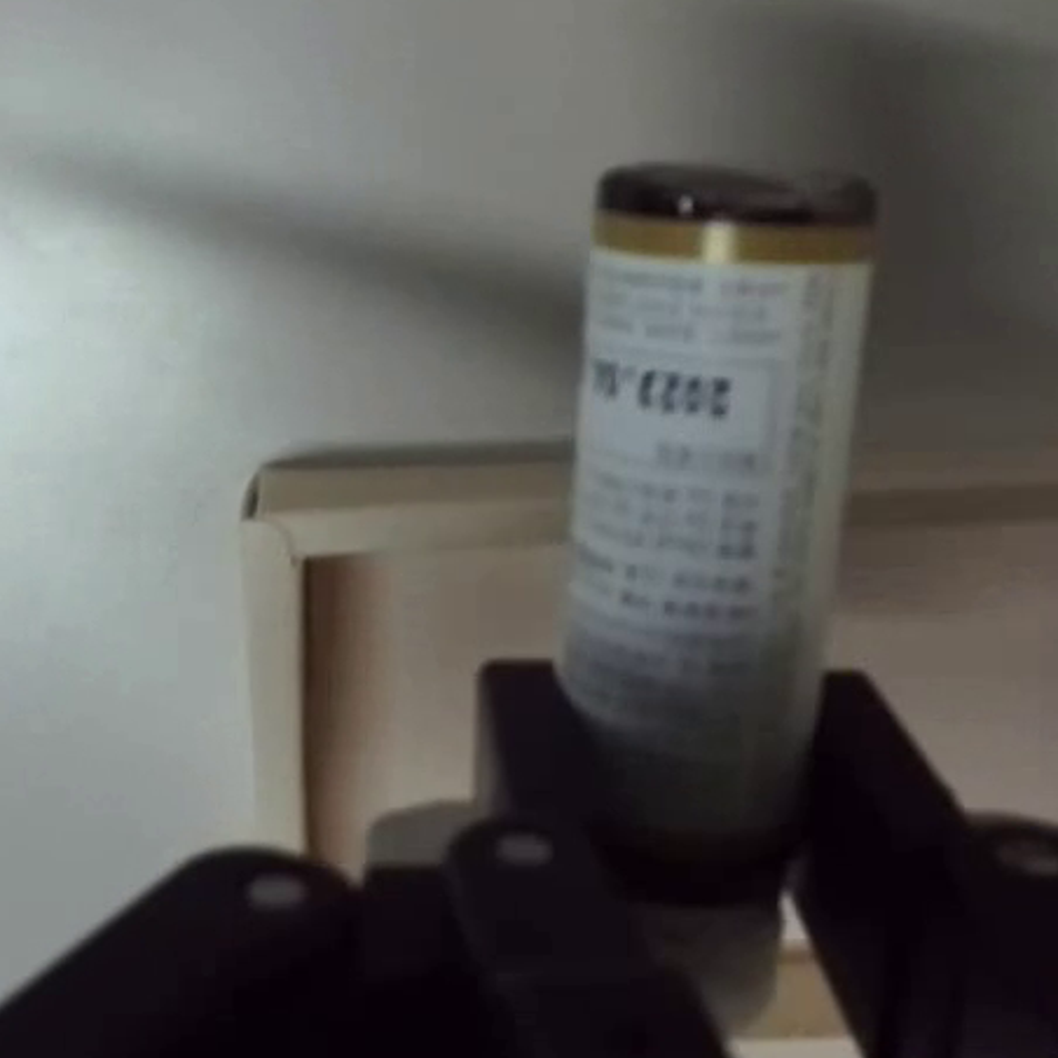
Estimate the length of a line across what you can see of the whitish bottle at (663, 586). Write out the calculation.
Actual size ~ 2.3 cm
Opposite edges: (569, 577), (832, 603)
Size in pixels = sqrt((832 - 569)**2 + (603 - 577)**2) = 264 px
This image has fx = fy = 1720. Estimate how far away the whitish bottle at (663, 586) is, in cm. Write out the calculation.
Distance = focal length * actual size / size in pixels = 1720 * 2.3 / 264 = 15.0 cm
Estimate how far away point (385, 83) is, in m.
0.23
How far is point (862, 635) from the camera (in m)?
0.26
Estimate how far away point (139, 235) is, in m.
0.24
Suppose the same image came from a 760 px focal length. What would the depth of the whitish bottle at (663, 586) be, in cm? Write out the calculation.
Distance = focal length * actual size / size in pixels = 760 * 2.3 / 264 = 6.6 cm
